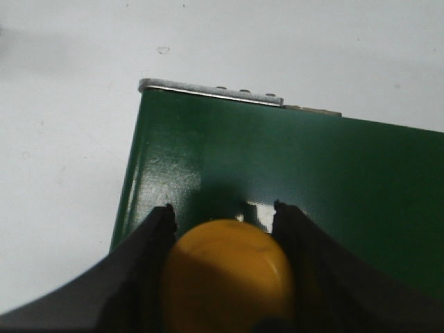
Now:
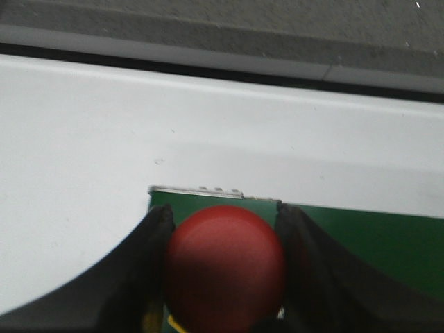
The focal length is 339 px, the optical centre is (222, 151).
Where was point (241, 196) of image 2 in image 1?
[279, 103]
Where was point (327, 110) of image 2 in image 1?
out of view
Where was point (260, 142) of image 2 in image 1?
[311, 28]
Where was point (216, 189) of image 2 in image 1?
[240, 90]
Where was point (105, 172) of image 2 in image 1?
[89, 62]
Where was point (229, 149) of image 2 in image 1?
[265, 37]
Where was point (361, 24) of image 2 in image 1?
out of view
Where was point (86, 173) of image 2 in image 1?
[64, 62]
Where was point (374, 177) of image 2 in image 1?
out of view
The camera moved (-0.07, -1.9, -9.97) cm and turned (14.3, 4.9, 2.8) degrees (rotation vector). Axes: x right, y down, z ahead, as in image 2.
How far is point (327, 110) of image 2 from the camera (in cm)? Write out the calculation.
Match in image 1: out of view, so can't triangulate
Estimated depth ≈ 41.0 cm
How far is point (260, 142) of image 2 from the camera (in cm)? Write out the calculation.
Match in image 1: (311, 28)
Lens distortion: small
Without the rotation = (311, 28) rotated by (-14.3, -4.9, -2.8) degrees = (273, 116)
Shift in y = 116 - 142 = -26 px
Pixels from centre = 116 - 151 = -35 px
Depth = (focal length * move down - pixels from centre * move ahead) / shift = (339 * (-1.9) - (-35) * (-9.97)) / (-26) = (-644.1 - 348.95) / (-26) = -993.05 / (-26) = 38.2 cm
